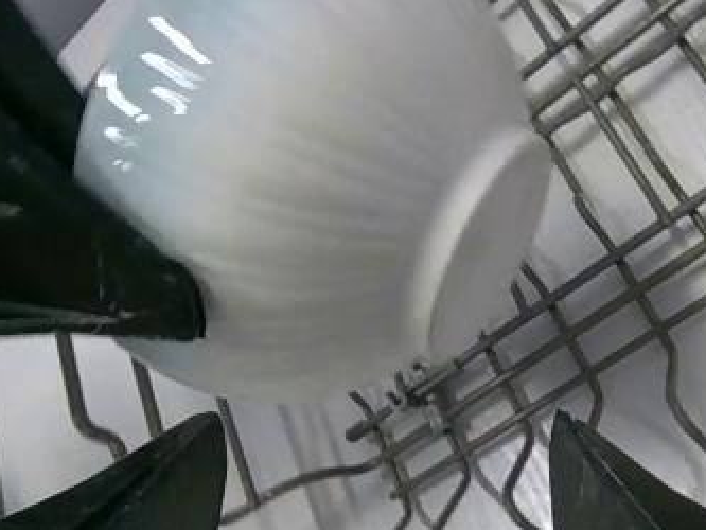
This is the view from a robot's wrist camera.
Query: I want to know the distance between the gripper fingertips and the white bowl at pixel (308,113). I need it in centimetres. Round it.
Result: 6 centimeters
